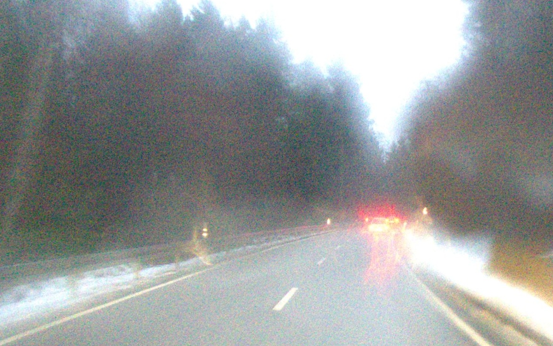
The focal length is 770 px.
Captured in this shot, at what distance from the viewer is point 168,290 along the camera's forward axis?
17150mm

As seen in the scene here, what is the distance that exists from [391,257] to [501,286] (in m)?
10.7

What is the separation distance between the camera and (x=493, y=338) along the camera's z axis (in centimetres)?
986

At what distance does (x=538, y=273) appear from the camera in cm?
1270

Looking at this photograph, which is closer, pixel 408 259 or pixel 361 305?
pixel 361 305

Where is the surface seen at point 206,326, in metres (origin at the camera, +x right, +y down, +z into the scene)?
(-1.01, 2.10, 11.09)

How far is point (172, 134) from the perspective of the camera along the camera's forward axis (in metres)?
39.6

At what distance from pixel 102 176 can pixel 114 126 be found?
11.4 feet

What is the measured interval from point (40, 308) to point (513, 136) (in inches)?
869

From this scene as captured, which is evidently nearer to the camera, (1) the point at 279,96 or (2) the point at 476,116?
(2) the point at 476,116

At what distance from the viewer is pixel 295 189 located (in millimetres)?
79249

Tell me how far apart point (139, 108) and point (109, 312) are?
23604mm

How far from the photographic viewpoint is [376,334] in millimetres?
10190

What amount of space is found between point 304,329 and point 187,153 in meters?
33.0

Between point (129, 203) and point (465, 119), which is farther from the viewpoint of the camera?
point (465, 119)

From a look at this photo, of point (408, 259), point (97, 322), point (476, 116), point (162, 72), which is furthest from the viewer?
point (476, 116)

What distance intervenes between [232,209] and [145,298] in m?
37.6

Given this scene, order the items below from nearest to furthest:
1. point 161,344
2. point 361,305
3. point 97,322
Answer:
1. point 161,344
2. point 97,322
3. point 361,305

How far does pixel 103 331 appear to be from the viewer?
1104 cm

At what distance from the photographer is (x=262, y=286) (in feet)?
57.2

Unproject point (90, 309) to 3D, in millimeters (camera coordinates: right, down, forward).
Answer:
(-3076, 2176, 13051)

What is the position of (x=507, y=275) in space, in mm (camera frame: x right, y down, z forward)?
(4689, 1975, 15172)

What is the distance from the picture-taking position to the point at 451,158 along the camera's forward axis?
43.6 metres
